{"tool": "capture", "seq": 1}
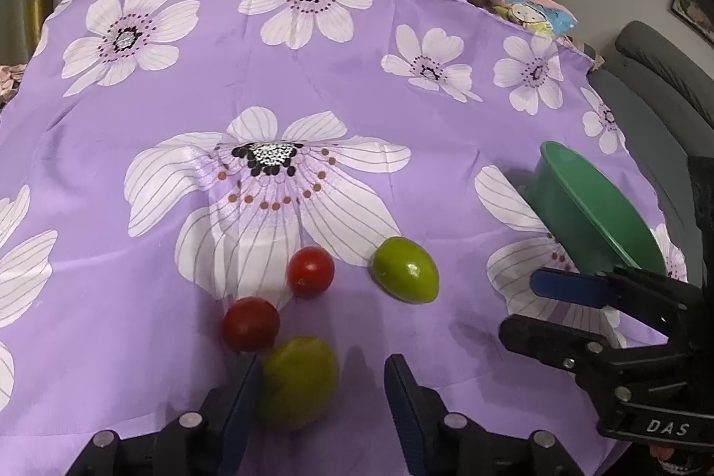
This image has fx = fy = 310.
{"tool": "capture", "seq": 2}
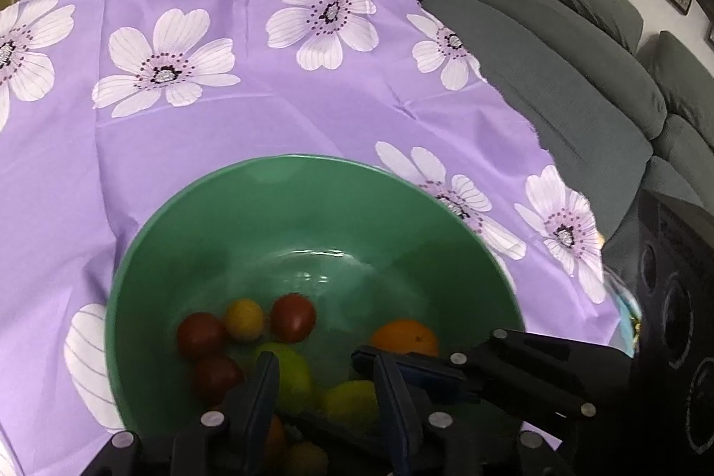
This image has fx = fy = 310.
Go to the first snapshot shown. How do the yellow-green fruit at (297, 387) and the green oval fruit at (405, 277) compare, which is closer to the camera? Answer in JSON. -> {"estimate": "yellow-green fruit"}
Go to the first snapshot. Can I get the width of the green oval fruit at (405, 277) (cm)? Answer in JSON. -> {"estimate_cm": 4.6}
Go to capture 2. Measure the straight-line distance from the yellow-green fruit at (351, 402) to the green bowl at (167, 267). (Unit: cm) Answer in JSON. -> {"estimate_cm": 11.6}
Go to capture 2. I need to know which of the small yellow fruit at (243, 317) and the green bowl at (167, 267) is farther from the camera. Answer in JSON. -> {"estimate": "small yellow fruit"}
